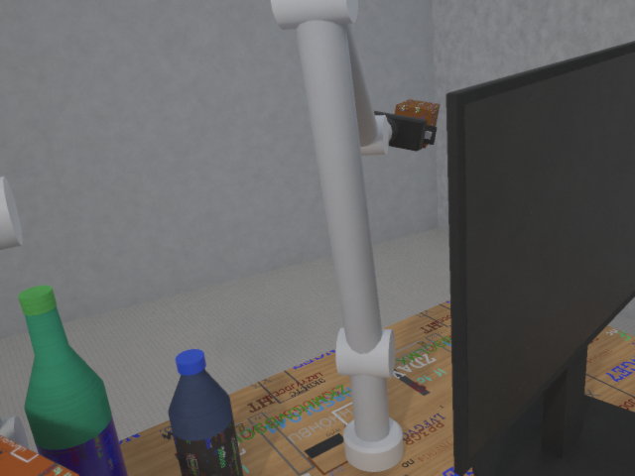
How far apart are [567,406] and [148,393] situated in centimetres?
220.3

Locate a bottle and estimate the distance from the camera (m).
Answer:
(202, 421), 0.616 m

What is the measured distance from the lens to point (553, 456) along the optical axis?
2.306 feet

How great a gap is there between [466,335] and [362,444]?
0.317 m

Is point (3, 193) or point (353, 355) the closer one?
point (3, 193)

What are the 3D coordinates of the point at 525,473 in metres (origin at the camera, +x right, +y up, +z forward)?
(0.236, -0.268, 0.682)

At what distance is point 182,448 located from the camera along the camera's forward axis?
0.632m

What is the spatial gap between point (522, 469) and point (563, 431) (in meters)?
0.063

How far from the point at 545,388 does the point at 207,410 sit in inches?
13.40

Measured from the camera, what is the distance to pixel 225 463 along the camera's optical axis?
0.643 m

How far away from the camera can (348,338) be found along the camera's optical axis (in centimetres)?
67.3

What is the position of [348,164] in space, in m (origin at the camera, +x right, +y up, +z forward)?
(0.029, 0.068, 0.549)

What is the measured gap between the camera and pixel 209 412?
2.033ft

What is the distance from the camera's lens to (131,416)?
7.988 feet

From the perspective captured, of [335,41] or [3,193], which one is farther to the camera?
[3,193]

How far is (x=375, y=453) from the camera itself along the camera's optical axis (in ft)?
2.319

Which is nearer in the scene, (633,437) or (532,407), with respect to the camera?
(633,437)

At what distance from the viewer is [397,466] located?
2.383 ft
